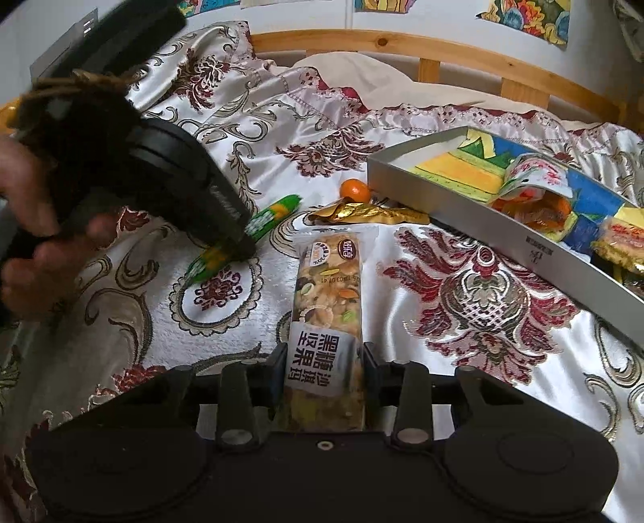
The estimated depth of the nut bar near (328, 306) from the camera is 13.8 cm.
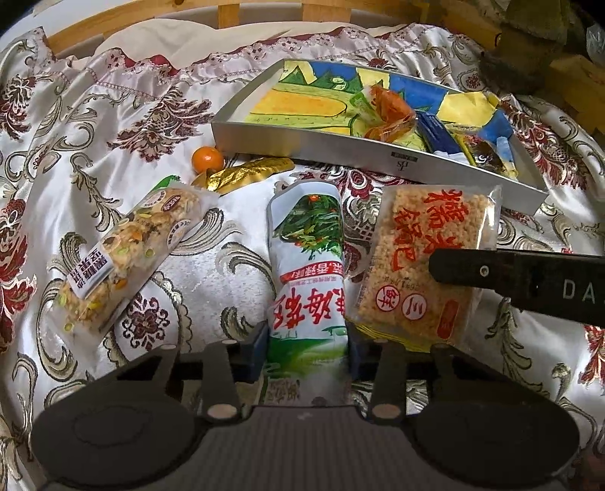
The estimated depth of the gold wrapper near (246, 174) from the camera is 24.1 cm.
